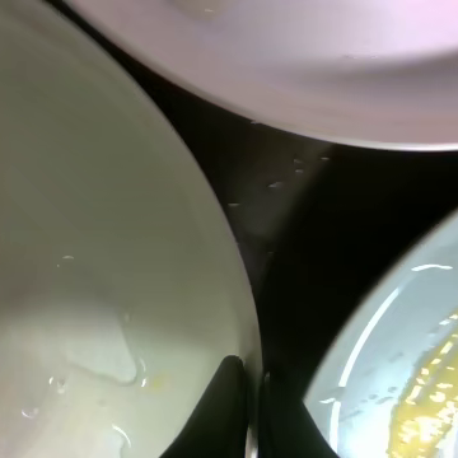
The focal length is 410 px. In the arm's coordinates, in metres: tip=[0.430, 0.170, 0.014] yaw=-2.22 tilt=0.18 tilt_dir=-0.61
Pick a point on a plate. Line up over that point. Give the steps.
Plate: at (101, 312)
Going straight down, the gripper lands at: (251, 352)
Error right in the image: about -0.041 m
Error up in the image: about 0.008 m
Image right, in the arm's axes = (cos(yaw), sin(yaw)) = (cos(-2.22), sin(-2.22)) = (-0.605, -0.797)
Image up, in the arm's axes = (-sin(yaw), cos(yaw)) = (0.797, -0.605)
Move = error right * image right + error up * image up = -0.041 * (-0.605, -0.797) + 0.008 * (0.797, -0.605) = (0.031, 0.028) m
Target = tip + move = (0.430, 0.170) + (0.031, 0.028) = (0.461, 0.198) m
Distance to move = sqrt(0.031^2 + 0.028^2) = 0.042 m
Lined up before the move (within 0.02 m)? 0.042 >= 0.02, so no
